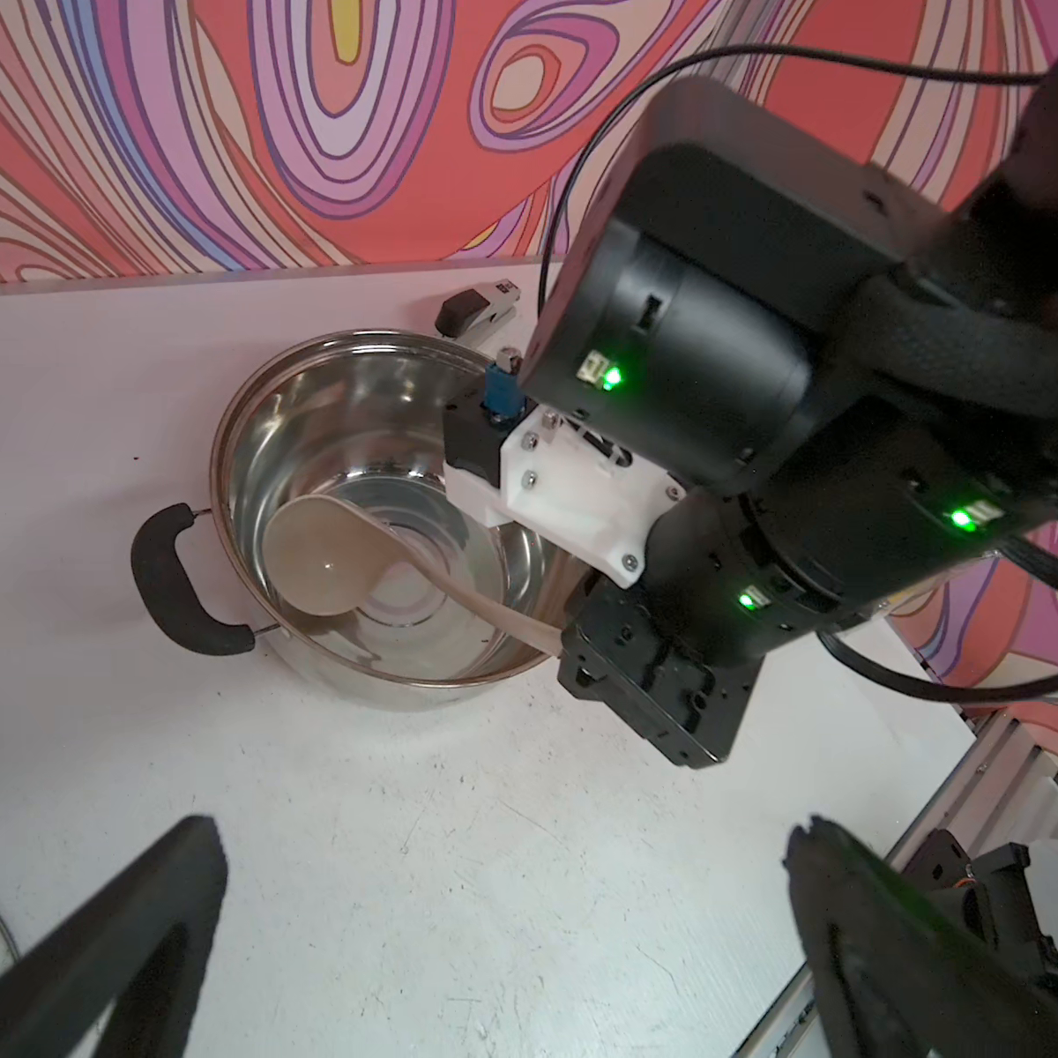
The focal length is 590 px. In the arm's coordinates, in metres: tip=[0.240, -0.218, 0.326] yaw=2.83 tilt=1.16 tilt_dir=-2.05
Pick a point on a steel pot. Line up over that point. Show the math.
Steel pot: at (332, 424)
Going straight down, the gripper lands at: (315, 964)
Error right in the image: about -0.052 m, ignoring height (the point only appears right of the landing spot because of the viewpoint)
Error up in the image: about 0.308 m
Image right, in the arm's axes = (cos(yaw), sin(yaw)) = (cos(2.83), sin(2.83)) = (-0.952, 0.307)
Image up, in the arm's axes = (-sin(yaw), cos(yaw)) = (-0.307, -0.952)
Move = error right * image right + error up * image up = -0.052 * (-0.952, 0.307) + 0.308 * (-0.307, -0.952) = (-0.045, -0.309) m
Goal = tip + move = (0.240, -0.218) + (-0.045, -0.309) = (0.195, -0.527) m
Length of the move = sqrt((-0.045)^2 + (-0.309)^2) = 0.312 m
Lined up to begin with (within 0.02 m)? 0.312 >= 0.02, so no
